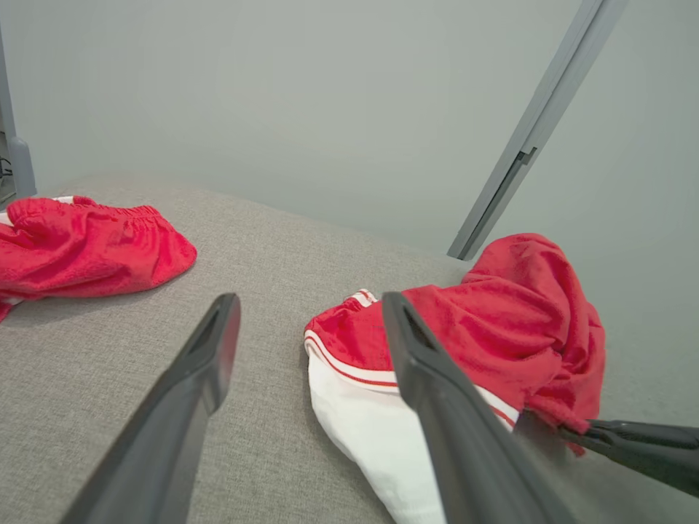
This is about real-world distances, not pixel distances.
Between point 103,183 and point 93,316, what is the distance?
0.265 metres

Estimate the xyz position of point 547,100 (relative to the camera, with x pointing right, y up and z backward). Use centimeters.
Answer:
(35.6, 29.2, -67.5)

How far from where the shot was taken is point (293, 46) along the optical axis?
62.1 centimetres

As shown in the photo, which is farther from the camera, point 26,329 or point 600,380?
point 600,380

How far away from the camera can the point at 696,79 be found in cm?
64.7

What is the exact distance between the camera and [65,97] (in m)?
0.655

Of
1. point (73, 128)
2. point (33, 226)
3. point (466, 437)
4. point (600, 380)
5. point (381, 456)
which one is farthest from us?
point (73, 128)

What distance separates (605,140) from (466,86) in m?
0.293

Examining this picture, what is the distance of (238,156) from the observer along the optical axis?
28.35 inches

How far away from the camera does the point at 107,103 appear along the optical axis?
0.663m

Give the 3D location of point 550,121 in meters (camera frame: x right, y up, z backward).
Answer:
(0.373, 0.261, -0.697)

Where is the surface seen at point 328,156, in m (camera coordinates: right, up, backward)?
(-0.043, 0.210, -0.721)

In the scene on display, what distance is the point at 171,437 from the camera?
2.37 inches

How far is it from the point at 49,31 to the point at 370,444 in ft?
2.825

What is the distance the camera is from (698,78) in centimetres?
64.6

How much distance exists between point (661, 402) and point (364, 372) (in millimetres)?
322

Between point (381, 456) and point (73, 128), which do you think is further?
point (73, 128)

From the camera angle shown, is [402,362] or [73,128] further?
[73,128]

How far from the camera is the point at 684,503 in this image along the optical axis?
0.261 metres

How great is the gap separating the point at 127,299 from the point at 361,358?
7.17 inches

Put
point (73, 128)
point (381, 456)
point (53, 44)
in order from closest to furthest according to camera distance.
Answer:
point (381, 456), point (53, 44), point (73, 128)

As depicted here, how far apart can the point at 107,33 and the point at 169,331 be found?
65.6 centimetres

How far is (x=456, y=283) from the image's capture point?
440 mm
